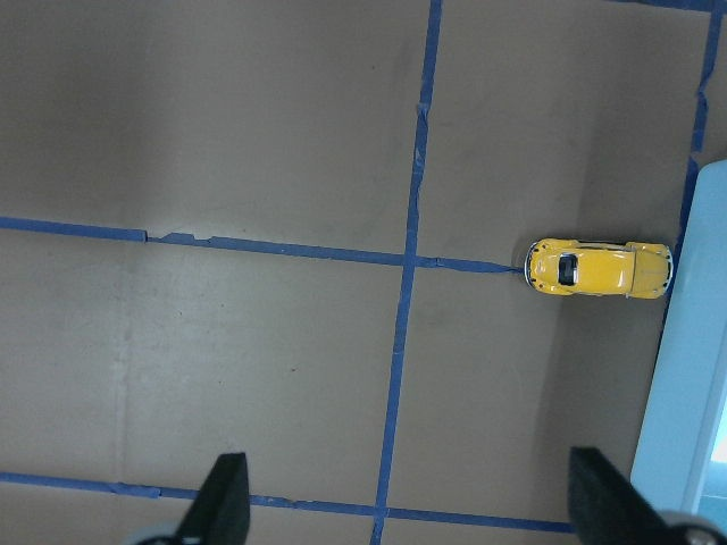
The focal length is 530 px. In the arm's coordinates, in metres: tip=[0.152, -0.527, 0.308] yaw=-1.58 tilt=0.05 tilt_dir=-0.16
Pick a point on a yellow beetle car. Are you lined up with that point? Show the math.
Yellow beetle car: at (561, 267)
Going straight down, the gripper lands at: (378, 315)
Gap right in the image ≈ 0.154 m
Gap up in the image ≈ 0.041 m
Image right, in the arm's axes = (cos(yaw), sin(yaw)) = (cos(-1.58), sin(-1.58)) = (-0.009, -1.000)
Image up, in the arm's axes = (-sin(yaw), cos(yaw)) = (1.000, -0.009)
Move = gap right × image right + gap up × image up = 0.154 × (-0.009, -1.000) + 0.041 × (1.000, -0.009) = (0.040, -0.154) m
Goal = tip + move = (0.152, -0.527) + (0.040, -0.154) = (0.192, -0.681) m
Distance to move = √(0.040² + (-0.154)²) = 0.159 m
Lined up (within 0.02 m)? 0.159 ≥ 0.02, so no
